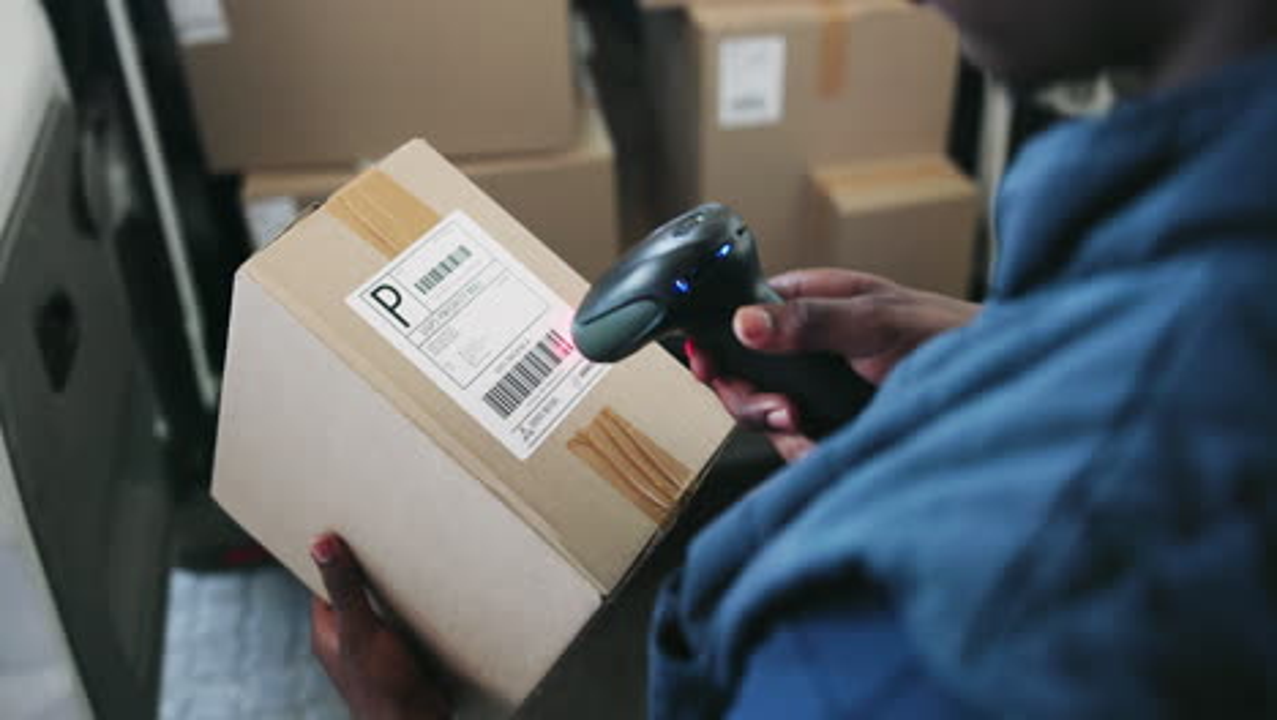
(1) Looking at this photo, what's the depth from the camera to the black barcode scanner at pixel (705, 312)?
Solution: 98.6 cm
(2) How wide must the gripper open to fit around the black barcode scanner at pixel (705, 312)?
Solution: 6.5 cm
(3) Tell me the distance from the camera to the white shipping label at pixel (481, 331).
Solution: 99.6 cm
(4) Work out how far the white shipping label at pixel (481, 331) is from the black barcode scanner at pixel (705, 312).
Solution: 12.0 cm
